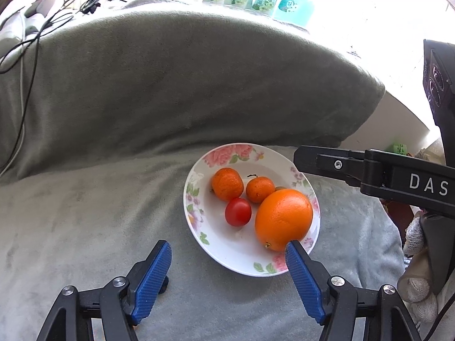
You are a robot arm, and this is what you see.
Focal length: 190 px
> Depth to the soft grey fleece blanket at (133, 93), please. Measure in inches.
7.5 inches.
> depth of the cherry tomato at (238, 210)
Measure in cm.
21.6 centimetres.
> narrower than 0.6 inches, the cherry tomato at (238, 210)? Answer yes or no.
No.
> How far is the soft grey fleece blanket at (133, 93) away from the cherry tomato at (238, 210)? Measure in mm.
190 millimetres.
